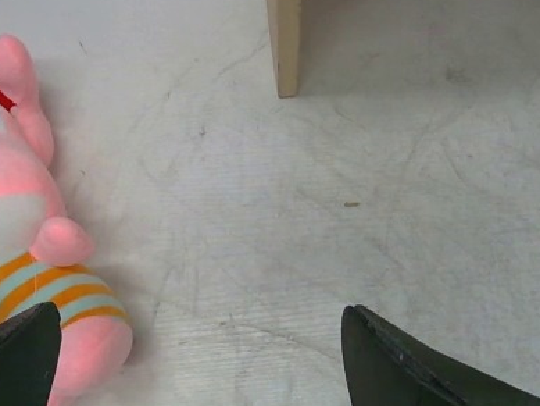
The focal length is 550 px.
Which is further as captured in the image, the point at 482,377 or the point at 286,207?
the point at 286,207

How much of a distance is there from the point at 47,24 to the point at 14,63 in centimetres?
11.7

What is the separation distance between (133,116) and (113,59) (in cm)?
5.7

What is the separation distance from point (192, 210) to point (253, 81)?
0.115 metres

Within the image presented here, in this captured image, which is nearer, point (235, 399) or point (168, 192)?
point (235, 399)

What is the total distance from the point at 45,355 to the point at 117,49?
36.5 centimetres

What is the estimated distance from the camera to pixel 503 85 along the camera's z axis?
0.426m

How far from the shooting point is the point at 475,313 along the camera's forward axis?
0.363 meters

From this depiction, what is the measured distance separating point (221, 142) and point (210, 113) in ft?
0.088

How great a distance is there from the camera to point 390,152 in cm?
40.8

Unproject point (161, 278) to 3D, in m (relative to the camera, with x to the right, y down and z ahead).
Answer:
(-0.076, 0.053, 0.377)

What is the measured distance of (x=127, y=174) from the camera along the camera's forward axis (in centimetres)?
40.7

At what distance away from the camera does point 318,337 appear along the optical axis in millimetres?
360

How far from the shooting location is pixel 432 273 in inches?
14.74

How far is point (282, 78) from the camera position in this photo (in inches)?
15.88

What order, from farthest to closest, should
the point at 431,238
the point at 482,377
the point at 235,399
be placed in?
the point at 431,238, the point at 235,399, the point at 482,377

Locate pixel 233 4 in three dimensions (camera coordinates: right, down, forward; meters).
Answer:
(-0.031, -0.161, 0.461)

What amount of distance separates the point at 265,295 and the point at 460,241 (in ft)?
0.450

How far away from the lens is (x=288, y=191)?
399 millimetres

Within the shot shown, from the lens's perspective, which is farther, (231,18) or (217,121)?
(231,18)

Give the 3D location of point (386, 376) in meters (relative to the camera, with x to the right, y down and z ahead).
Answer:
(0.023, 0.034, 0.108)

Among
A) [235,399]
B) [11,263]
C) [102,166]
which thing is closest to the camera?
[11,263]

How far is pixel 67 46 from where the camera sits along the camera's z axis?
0.452m
